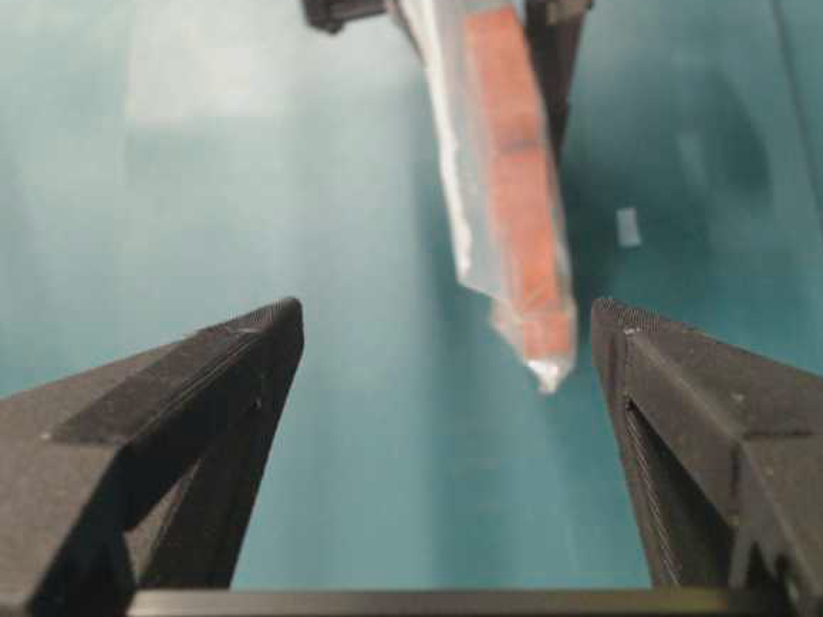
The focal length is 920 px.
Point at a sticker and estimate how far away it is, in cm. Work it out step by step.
Position in the image: (628, 228)
Opposite edges: (628, 208), (628, 248)
Apparent span = 248 − 208 = 40 px
Actual span ≈ 1.9 cm
Depth = focal length × actual span ÷ apparent span = 920 × 1.9 ÷ 40 = 43.7 cm
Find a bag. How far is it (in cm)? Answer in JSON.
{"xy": [499, 149], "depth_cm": 33.4}
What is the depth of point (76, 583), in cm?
8.6
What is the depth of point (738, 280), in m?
0.411
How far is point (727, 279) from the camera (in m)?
0.412
